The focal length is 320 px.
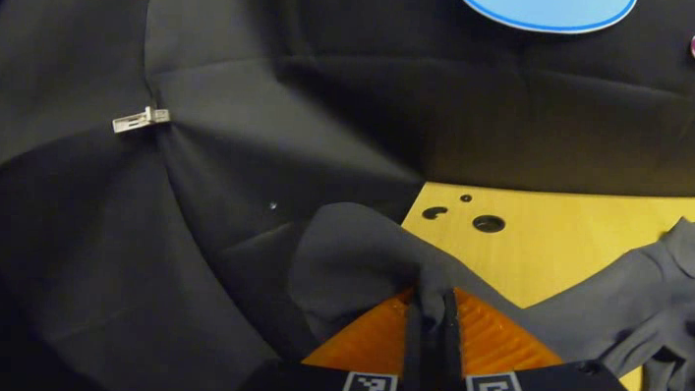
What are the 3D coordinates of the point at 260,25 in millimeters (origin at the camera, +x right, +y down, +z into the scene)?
(-166, -308, 444)

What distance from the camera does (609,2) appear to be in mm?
225

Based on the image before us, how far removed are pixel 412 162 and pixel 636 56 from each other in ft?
1.460

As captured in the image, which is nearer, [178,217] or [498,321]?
[498,321]

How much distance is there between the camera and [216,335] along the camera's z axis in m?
0.487

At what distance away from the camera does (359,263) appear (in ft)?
0.516

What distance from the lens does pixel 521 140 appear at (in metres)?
0.450

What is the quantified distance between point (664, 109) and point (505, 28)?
0.306 m

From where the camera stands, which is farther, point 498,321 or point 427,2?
point 427,2

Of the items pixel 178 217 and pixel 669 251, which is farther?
pixel 178 217

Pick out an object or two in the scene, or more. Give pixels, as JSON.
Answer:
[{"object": "metal clip", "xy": [141, 120]}]

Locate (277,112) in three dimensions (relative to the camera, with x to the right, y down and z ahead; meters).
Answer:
(-0.127, -0.156, 0.521)

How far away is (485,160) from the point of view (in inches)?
20.15

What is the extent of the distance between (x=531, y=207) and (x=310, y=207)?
0.402 meters

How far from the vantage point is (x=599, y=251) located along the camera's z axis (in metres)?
0.344

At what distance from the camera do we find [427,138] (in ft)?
1.706

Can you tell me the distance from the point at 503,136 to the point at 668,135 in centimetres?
30.7

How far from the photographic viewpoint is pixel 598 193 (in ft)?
1.490
